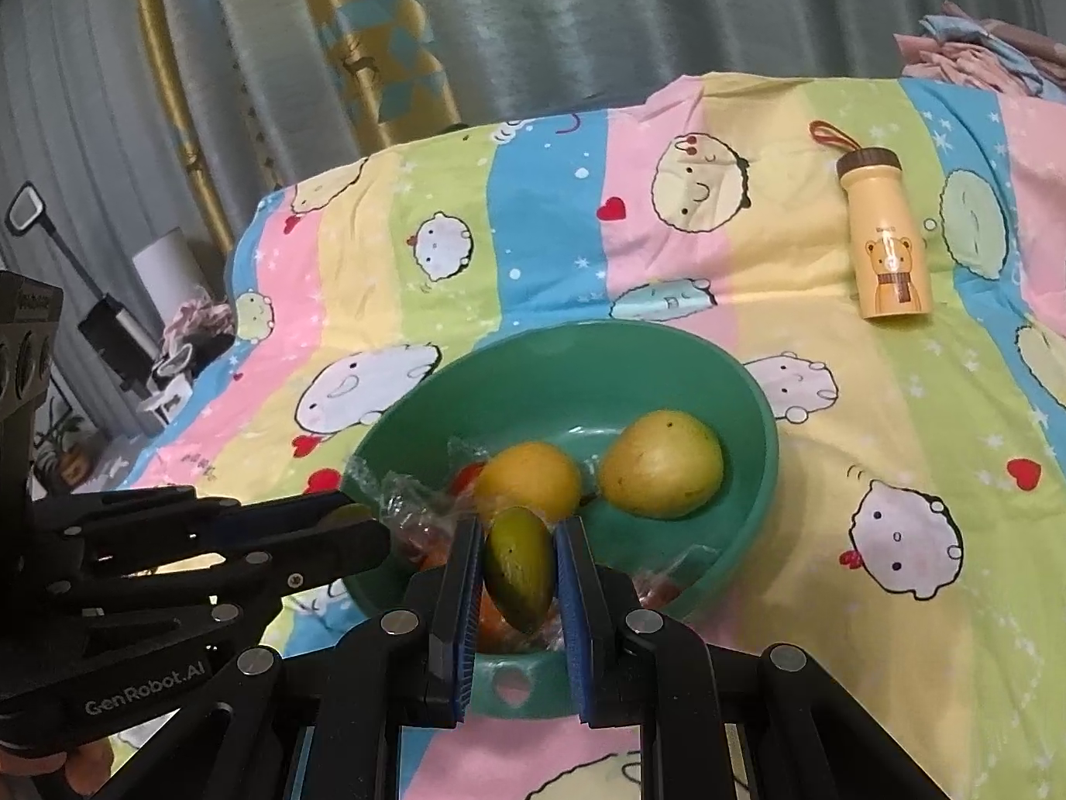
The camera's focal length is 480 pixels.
Determine the distance from the yellow pear-like fruit at pixel (659, 475) to the green bowl at pixel (675, 359). 6.7 centimetres.
What gripper opening do I need for the yellow pear-like fruit? 5.6 centimetres.
Tell me how far into the scene the yellow bear-print bottle sits, measured from the camera. 27.4 centimetres.
